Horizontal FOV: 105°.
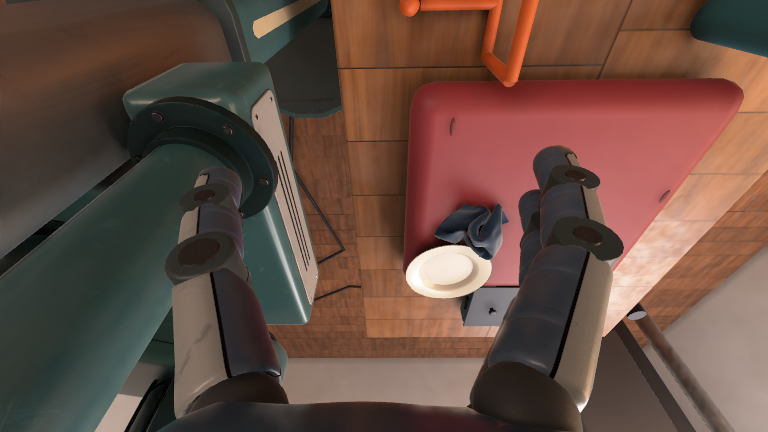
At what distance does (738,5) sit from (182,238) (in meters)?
0.611

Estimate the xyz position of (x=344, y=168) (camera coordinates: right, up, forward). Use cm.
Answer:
(-19.7, 23.6, 147.0)

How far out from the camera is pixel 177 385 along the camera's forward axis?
5.5 cm

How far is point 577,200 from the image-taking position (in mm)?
79

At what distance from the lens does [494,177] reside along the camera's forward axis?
19.13 inches

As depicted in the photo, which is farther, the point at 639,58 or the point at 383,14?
the point at 639,58

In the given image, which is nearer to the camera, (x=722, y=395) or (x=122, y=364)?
(x=122, y=364)

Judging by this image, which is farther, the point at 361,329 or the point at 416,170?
the point at 361,329

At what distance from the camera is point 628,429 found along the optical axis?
1253 mm

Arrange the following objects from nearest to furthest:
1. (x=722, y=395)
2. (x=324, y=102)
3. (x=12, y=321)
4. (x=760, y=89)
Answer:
1. (x=12, y=321)
2. (x=760, y=89)
3. (x=324, y=102)
4. (x=722, y=395)

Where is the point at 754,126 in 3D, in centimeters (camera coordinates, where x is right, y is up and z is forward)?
(63.3, 15.3, 50.5)

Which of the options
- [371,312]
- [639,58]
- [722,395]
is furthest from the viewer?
[722,395]

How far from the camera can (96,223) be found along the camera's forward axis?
11.6 cm

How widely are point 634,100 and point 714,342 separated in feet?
9.316

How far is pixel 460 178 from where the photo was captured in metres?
0.488

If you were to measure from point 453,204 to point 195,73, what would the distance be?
1.366 feet

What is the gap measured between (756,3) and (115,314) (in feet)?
2.090

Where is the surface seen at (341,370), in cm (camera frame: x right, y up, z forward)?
(-40.0, -145.4, 278.0)

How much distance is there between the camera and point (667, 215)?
636 millimetres

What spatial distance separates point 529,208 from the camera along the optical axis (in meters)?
0.112

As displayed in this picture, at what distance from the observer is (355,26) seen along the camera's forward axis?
1.353ft

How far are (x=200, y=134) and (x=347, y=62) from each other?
1.087 feet

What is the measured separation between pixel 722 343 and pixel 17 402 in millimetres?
3263
